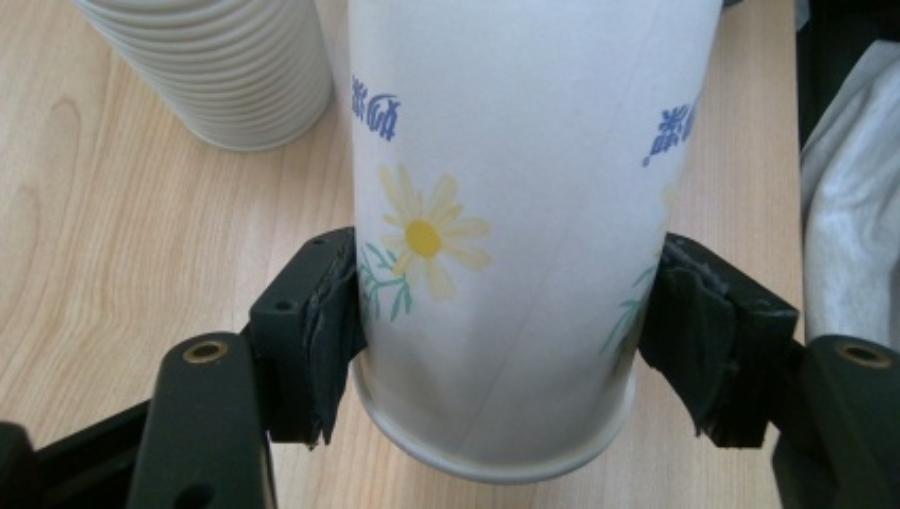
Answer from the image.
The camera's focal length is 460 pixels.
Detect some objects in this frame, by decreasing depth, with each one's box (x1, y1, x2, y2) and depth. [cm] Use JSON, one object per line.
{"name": "light grey cloth", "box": [802, 42, 900, 350], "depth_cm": 22.6}
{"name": "white ribbed cup", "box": [72, 0, 331, 151], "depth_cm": 15.8}

